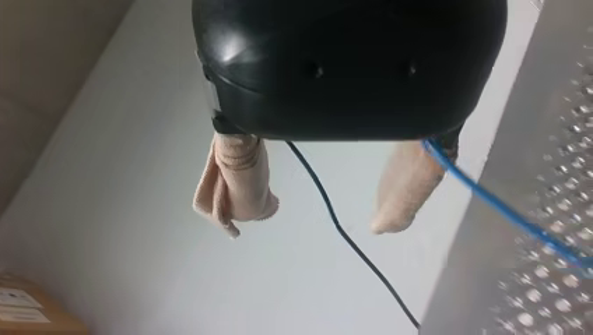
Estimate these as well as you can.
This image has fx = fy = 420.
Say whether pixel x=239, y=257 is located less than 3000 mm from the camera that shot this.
yes
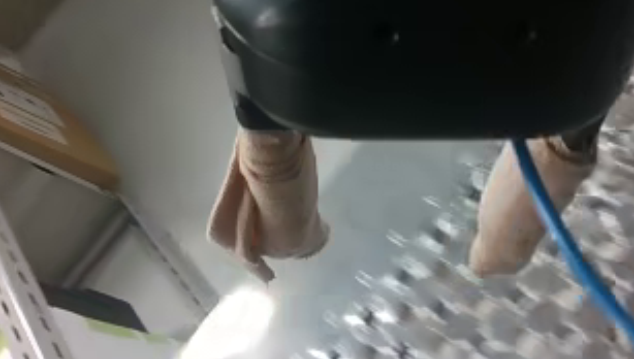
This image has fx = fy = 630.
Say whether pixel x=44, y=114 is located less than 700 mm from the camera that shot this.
no
